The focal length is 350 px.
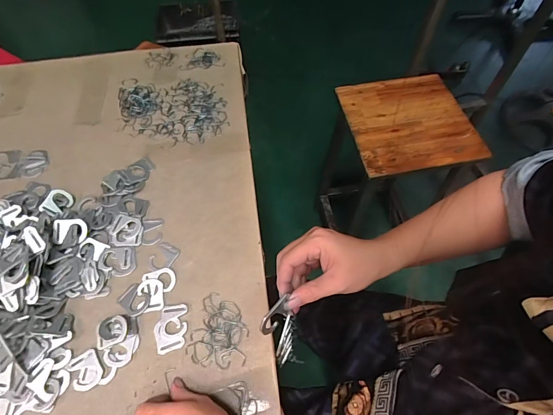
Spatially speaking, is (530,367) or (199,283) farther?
(199,283)

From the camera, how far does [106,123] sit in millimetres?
655

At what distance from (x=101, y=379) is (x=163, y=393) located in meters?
0.08

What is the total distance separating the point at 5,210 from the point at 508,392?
25.09 inches

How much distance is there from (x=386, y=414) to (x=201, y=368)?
0.723 ft

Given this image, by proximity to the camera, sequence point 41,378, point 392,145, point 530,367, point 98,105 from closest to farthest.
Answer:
1. point 530,367
2. point 41,378
3. point 98,105
4. point 392,145

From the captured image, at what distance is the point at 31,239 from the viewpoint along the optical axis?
0.46 meters

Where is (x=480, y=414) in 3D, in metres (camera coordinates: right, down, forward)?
(0.145, 0.147, 0.246)

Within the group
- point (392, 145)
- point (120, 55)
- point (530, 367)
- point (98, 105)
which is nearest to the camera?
point (530, 367)

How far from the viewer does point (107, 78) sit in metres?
0.71

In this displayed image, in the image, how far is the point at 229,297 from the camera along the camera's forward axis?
1.544 ft

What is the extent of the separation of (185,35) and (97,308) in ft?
4.22

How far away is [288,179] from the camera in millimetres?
1596

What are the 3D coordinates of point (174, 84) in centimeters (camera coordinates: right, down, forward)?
(-20.6, -24.8, 69.9)

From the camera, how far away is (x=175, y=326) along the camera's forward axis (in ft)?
1.48

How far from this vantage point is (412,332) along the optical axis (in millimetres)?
463

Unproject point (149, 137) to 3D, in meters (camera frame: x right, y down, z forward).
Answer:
(-0.231, -0.127, 0.631)

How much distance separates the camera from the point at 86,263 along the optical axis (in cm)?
49.0

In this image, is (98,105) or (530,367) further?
(98,105)

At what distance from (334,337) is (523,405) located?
42.6cm

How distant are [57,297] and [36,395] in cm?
11.6

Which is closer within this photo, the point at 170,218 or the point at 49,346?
the point at 49,346

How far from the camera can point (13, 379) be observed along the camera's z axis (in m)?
0.41
